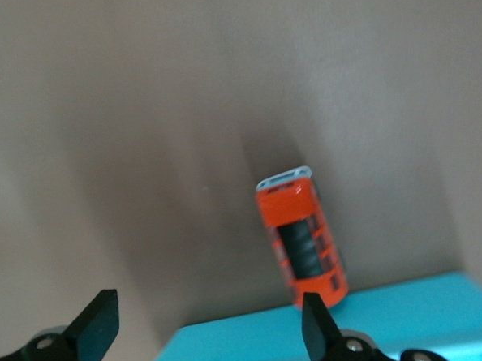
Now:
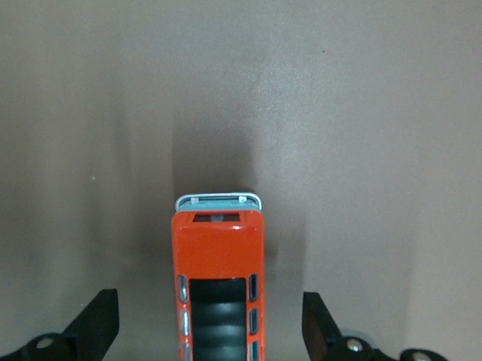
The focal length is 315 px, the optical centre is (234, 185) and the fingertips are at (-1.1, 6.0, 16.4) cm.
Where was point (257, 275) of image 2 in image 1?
[315, 214]
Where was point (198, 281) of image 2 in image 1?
[281, 227]
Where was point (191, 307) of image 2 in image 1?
[282, 242]
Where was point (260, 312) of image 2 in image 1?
[325, 236]
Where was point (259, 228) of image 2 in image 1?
[309, 185]
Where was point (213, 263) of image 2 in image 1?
[286, 214]
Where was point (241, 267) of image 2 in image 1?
[303, 212]
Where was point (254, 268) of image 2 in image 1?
[311, 211]
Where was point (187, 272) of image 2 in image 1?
[273, 223]
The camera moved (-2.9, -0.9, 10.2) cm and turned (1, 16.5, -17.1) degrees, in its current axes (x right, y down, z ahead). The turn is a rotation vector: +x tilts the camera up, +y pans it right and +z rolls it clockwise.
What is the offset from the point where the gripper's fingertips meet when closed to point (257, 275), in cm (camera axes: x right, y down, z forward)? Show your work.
In image 1: (315, 214)
Lens distortion: small
Corrected for the turn = (315, 214) rotated by (-1, -16.5, 17.1) degrees = (211, 227)
Disparity in y = 227 - 275 = -48 px
Pixels from centre = 227 - 185 = 42 px
Depth = (focal length × move down - pixels from centre × move ahead) / disparity = (315 × (-0.9) - 42 × 10.2) / (-48) = (-283.5 - 428.4) / (-48) = -711.9 / (-48) = 14.8 cm
Right of the camera = (x - centre x) × depth / focal length = (257 - 234) × 14.8 / 315 = 1.1 cm
Down from the camera = (y - centre y) × depth / focal length = (275 - 185) × 14.8 / 315 = 4.2 cm
Offset = (right, down, depth) - fingertips = (1.1, 4.2, 14.8) - (-1.1, 6.0, 16.4) = (2.2, -1.8, -1.6) cm
Between the fingers? no
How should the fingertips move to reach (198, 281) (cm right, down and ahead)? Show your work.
In image 1: (281, 227)
Lens distortion: small
Corrected for the turn = (281, 227) rotated by (-1, -16.5, 17.1) degrees = (176, 231)
Disparity in y = 231 - 281 = -50 px
Pixels from centre = 231 - 185 = 46 px
Depth = (focal length × move down - pixels from centre × move ahead) / disparity = (315 × (-0.9) - 46 × 10.2) / (-50) = (-283.5 - 469.2) / (-50) = -752.7 / (-50) = 15.1 cm
Right of the camera = (x - centre x) × depth / focal length = (198 - 234) × 15.1 / 315 = -1.7 cm
Down from the camera = (y - centre y) × depth / focal length = (281 - 185) × 15.1 / 315 = 4.6 cm
Offset = (right, down, depth) - fingertips = (-1.7, 4.6, 15.1) - (-1.1, 6.0, 16.4) = (-0.6, -1.4, -1.3) cm
Between the fingers? maybe
